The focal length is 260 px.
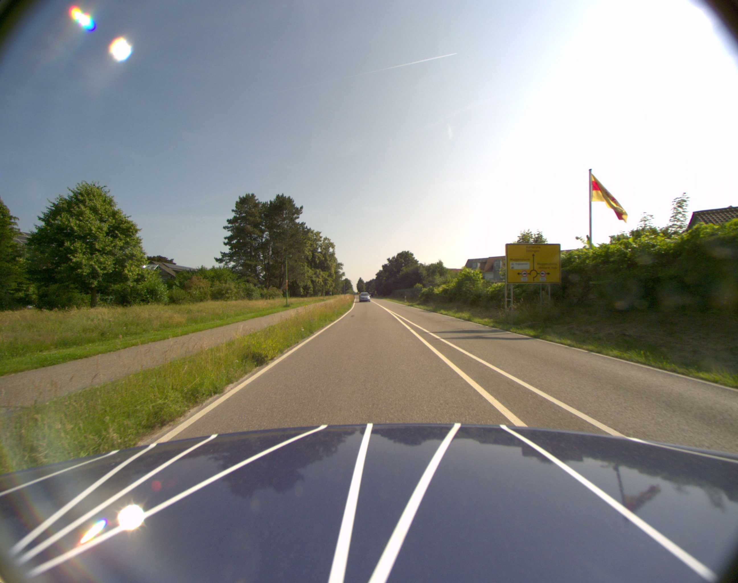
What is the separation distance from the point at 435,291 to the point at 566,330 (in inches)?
751

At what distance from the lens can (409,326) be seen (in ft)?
40.4

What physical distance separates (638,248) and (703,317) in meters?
3.28

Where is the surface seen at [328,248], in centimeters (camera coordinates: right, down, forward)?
(-1166, -1257, 7197)

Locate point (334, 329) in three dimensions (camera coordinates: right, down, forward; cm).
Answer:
(-167, 160, 1188)

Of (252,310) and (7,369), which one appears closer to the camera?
(7,369)

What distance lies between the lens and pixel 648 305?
28.2 ft

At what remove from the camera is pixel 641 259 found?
8.83 metres

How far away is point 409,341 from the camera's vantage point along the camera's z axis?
873 centimetres

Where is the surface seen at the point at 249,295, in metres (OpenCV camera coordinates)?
(-16.13, 0.16, 34.57)

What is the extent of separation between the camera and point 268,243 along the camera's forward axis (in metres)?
44.7

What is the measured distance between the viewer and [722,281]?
663cm

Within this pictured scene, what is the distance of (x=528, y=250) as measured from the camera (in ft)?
36.9

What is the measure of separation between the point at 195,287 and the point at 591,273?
119ft

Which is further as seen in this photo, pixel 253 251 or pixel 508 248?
pixel 253 251

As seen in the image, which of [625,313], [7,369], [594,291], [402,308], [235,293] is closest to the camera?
[7,369]

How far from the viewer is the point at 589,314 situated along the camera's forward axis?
10481 mm

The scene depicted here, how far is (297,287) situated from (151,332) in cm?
5295

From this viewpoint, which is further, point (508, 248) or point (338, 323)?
point (338, 323)

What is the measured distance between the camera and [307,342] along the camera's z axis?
29.9 ft

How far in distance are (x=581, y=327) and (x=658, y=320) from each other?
198cm

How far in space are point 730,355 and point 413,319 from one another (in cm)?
1101

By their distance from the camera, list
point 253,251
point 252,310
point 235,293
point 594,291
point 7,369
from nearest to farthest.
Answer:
point 7,369, point 594,291, point 252,310, point 235,293, point 253,251
